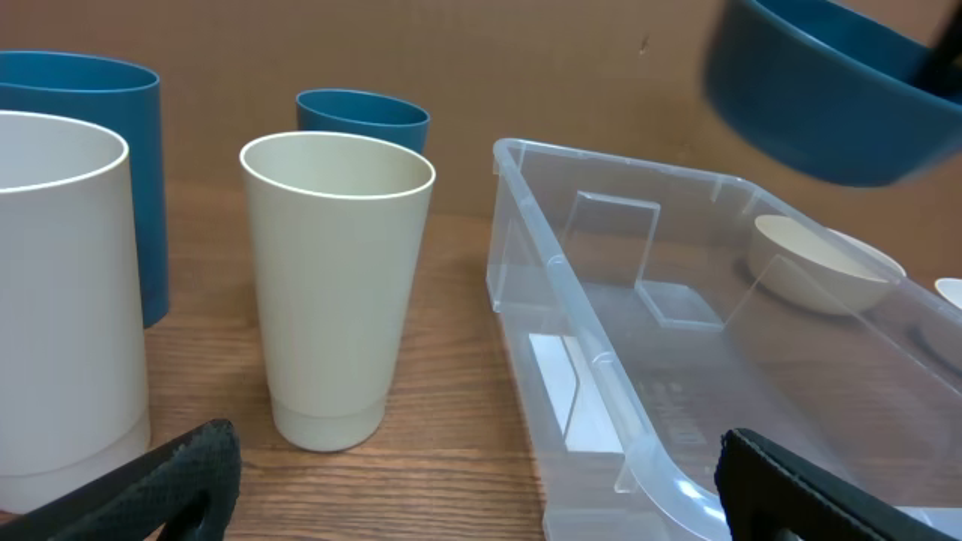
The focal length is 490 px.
Counting only the direction the gripper points, the cream tumbler at (355, 166) is ahead of the jaw tips by 19.5 cm.
From the viewpoint of this photo, the dark blue cup at (809, 68) is 23.6 cm away.
Aligning the claw with the dark blue cup at (809, 68) in the gripper's frame takes 16.0 cm to the right and 5.8 cm up.
To aim the arm at the cream tumbler at (355, 166), jog it 7.0 cm to the left and 0.7 cm up.
Counting only the direction the gripper points, the container at (666, 355) is ahead of the jaw tips by 28.8 cm.
With the gripper as reference, the container at (666, 355) sits to the right.
